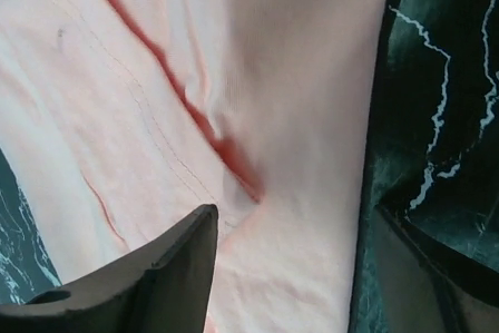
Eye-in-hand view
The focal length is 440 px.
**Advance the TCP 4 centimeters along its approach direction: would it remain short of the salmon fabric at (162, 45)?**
Yes

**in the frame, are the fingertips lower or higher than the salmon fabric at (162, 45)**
Lower

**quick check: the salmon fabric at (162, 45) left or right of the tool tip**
left

